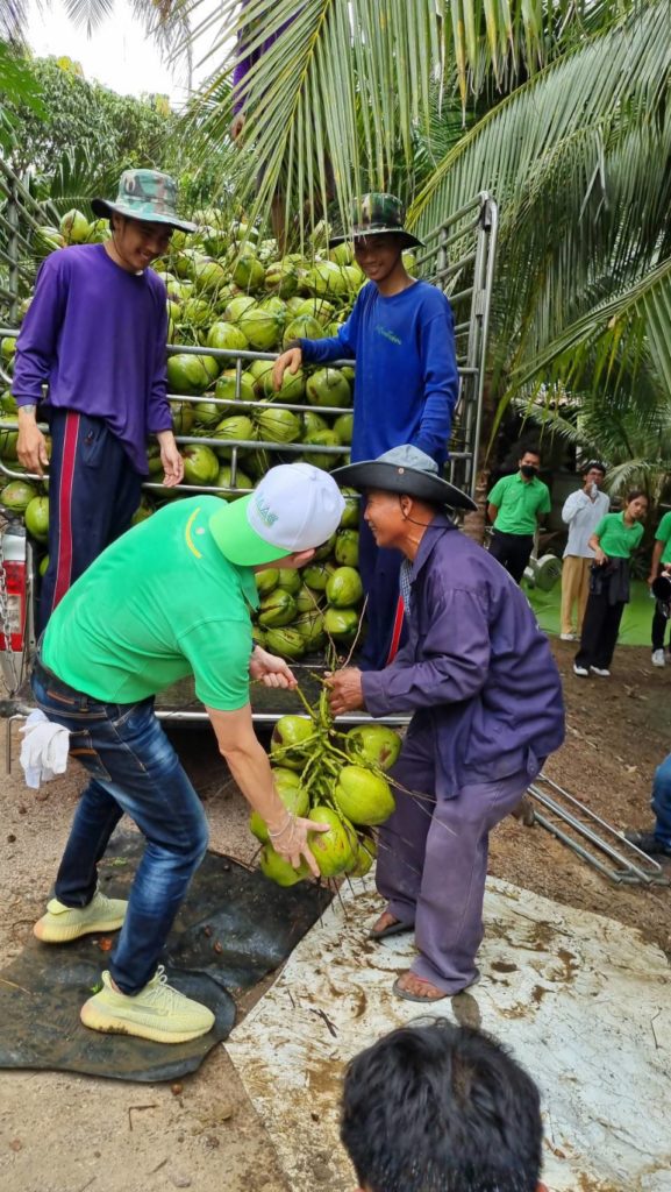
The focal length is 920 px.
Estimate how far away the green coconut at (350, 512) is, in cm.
427.0
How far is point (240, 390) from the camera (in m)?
4.23
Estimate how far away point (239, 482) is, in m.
4.22
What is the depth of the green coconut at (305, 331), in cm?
444.5
